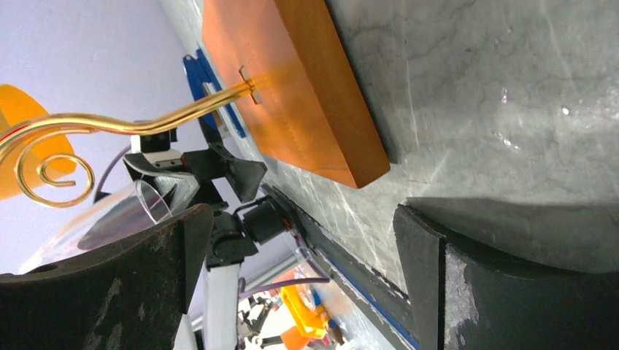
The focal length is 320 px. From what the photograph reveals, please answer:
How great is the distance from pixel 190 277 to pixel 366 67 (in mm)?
105

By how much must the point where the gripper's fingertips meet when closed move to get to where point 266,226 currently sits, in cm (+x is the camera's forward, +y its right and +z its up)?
(36.5, -7.4, -6.7)

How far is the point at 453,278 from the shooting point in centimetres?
8.6

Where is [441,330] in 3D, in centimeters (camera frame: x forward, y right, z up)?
(9.4, 3.8, -4.7)

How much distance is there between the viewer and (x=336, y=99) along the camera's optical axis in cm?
12.2

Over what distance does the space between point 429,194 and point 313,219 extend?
26.3cm

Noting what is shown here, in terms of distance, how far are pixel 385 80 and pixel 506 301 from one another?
77 millimetres

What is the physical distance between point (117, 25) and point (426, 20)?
77.1 cm

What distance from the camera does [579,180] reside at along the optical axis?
0.223ft

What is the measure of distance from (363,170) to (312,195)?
18.6cm

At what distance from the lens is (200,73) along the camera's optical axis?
48.9 centimetres

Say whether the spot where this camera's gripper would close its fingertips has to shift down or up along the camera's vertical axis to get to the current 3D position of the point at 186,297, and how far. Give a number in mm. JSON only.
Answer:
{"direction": "down", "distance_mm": 29}

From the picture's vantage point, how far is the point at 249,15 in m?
0.14

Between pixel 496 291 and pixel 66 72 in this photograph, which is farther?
pixel 66 72

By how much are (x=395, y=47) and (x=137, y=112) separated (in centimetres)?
73.4

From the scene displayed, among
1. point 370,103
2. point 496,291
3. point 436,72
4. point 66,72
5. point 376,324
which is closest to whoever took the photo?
point 496,291

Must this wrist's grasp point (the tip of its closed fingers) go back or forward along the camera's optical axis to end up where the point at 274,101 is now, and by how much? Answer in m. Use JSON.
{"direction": "forward", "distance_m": 0.027}

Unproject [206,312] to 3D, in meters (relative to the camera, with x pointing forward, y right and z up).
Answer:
(0.528, -0.183, -0.233)

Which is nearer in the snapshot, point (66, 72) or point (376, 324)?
point (376, 324)

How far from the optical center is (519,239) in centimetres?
9.3

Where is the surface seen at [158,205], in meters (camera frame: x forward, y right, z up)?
(0.334, -0.166, -0.034)

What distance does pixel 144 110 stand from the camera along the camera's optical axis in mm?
698

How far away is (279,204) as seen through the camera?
1.646 feet

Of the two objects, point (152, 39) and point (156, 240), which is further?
point (152, 39)

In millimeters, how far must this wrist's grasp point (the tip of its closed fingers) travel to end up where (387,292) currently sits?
138

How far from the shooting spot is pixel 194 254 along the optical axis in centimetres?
12.8

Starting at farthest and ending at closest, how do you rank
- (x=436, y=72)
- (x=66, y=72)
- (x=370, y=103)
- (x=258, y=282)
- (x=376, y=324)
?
(x=258, y=282) → (x=66, y=72) → (x=376, y=324) → (x=370, y=103) → (x=436, y=72)
